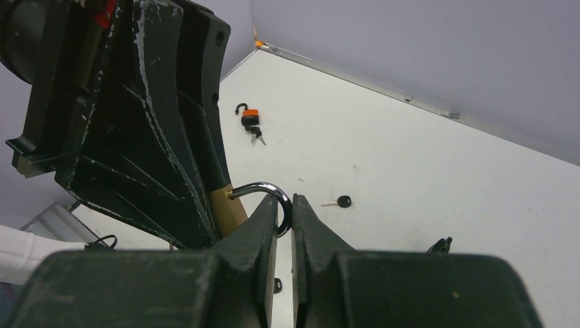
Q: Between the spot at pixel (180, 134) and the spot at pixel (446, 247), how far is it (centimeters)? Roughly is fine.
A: roughly 50 centimeters
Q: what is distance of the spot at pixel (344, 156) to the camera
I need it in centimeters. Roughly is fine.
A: Roughly 70 centimeters.
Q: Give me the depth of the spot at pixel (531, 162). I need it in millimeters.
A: It's about 662 millimeters away.
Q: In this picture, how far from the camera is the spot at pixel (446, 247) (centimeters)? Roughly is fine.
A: Looks like 49 centimeters.
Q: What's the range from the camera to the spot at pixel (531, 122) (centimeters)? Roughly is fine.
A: Its depth is about 68 centimeters.
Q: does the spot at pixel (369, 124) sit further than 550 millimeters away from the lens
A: Yes.
